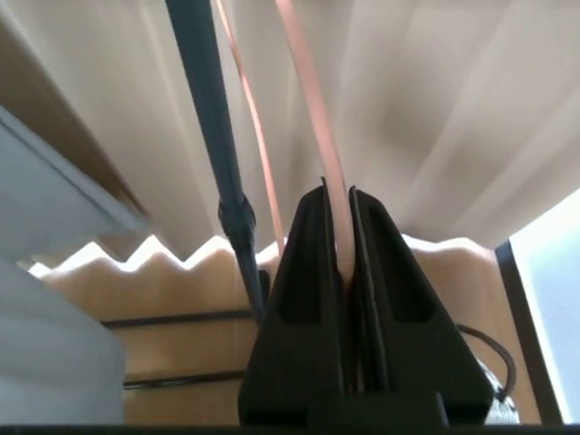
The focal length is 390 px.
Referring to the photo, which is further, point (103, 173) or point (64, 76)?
point (103, 173)

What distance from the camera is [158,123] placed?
0.55 m

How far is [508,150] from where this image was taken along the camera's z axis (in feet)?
2.39

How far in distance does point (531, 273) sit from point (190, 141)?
0.93 m

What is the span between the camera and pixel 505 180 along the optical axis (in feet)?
2.74

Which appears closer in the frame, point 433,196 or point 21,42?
point 21,42

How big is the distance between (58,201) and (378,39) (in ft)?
1.84

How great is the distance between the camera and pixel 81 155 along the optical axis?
1.972 ft

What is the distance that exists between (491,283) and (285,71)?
3.102 feet

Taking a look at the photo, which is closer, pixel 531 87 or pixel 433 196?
pixel 531 87

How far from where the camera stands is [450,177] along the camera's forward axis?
32.21 inches

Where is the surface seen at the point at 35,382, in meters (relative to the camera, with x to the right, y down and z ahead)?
(-0.302, 0.196, 0.477)

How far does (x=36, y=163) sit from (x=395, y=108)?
537mm

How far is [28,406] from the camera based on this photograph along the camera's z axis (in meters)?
0.46

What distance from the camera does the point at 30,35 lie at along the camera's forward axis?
39.9cm

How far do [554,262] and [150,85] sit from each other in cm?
96.4

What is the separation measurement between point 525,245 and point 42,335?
42.43 inches

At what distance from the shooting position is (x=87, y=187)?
671 mm

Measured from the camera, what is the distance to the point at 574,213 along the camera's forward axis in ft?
2.79

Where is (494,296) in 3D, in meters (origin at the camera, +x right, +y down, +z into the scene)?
(0.603, 0.233, 1.117)

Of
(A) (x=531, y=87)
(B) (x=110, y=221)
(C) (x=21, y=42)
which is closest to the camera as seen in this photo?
(C) (x=21, y=42)

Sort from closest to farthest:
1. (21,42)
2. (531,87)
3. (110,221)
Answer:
(21,42), (531,87), (110,221)

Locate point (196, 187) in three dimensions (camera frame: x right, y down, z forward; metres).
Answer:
(-0.175, -0.055, 0.749)
